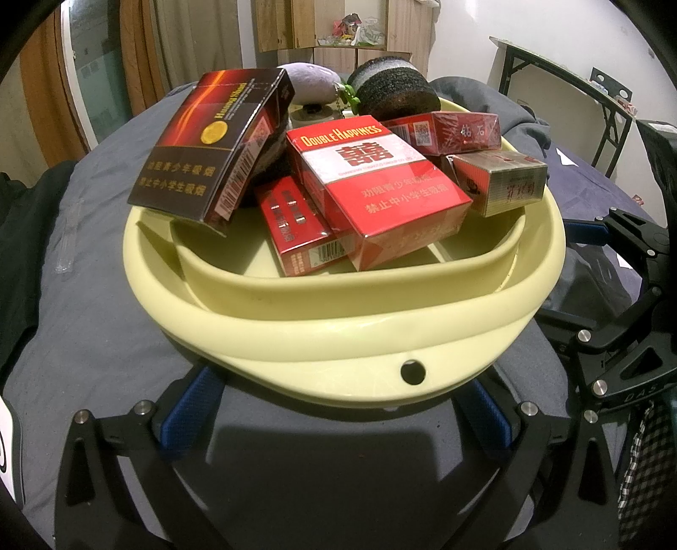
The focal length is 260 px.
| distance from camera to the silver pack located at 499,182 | 10 centimeters |
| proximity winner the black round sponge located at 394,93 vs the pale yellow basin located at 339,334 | the pale yellow basin |
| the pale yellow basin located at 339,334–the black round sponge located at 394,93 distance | 17 centimeters |
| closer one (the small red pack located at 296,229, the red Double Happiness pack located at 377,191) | the red Double Happiness pack |
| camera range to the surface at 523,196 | 11 centimeters |
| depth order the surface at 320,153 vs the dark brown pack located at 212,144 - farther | the surface at 320,153 |
